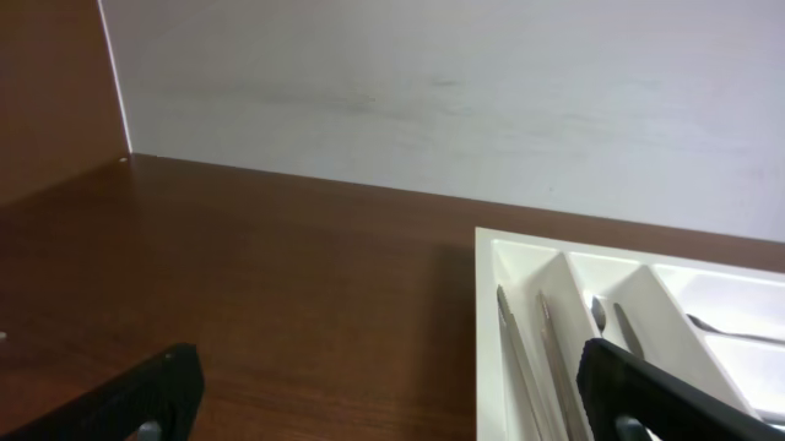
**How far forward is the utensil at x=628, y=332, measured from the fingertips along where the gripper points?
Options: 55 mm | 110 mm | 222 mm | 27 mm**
222 mm

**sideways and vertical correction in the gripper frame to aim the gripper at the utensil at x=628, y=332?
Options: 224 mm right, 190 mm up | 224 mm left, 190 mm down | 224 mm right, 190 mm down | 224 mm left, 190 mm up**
224 mm right, 190 mm down

